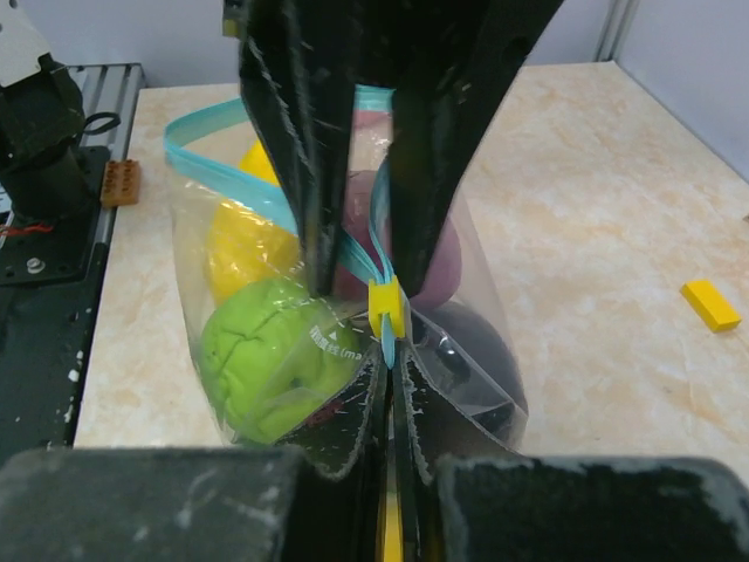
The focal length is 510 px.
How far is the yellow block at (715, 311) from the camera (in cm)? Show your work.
Actual span ≈ 5.2 cm
Edges: (691, 283), (729, 328)
Span in pixels = √((729 − 691)² + (328 − 283)²) = 59 px
Distance from the camera = focal length × actual span / span in pixels = 510 × 5.2 / 59 = 44.9 cm
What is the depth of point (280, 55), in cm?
14.5
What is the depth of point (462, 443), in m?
0.078
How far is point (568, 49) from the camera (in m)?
0.832
